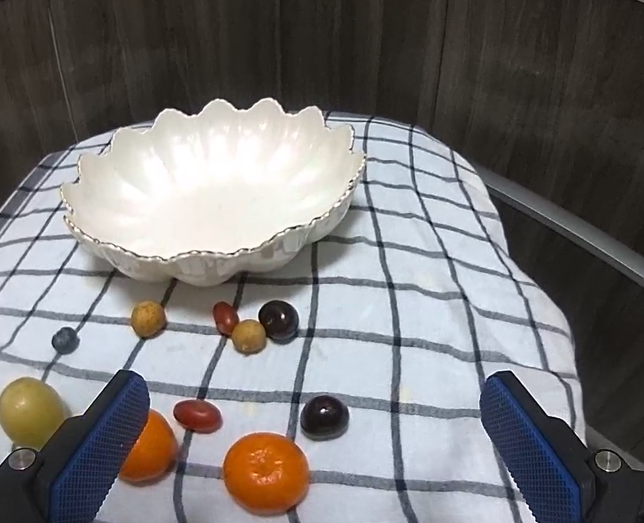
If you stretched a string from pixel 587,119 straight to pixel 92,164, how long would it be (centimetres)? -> 57.9 centimetres
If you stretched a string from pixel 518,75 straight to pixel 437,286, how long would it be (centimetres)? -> 34.1 centimetres
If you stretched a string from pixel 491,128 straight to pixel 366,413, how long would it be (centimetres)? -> 45.8 centimetres
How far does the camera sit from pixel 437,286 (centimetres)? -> 31.8 centimetres
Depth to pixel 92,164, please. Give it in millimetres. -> 365 millimetres
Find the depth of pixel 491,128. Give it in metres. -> 0.526 metres
